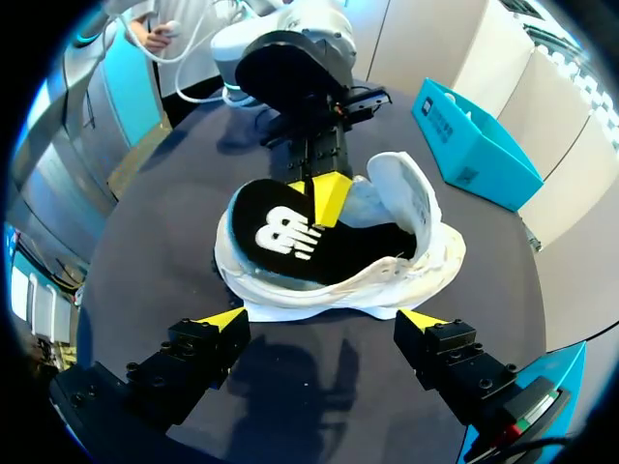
1. Kindly provide the distance between point [343, 320] and point [347, 82].
a) 59 millimeters
b) 120 millimeters
c) 496 millimeters
d) 244 millimeters
d
2. Kindly provide the distance between point [259, 326] and point [381, 391].
a) 157 millimeters
b) 427 millimeters
c) 258 millimeters
d) 95 millimeters
a
3. Kindly provide the distance between point [472, 258] and point [486, 264].
a) 40 millimeters
b) 85 millimeters
a
4. Find which of point [347, 82] and point [472, 258] lies farther from the camera.
a) point [347, 82]
b) point [472, 258]
b
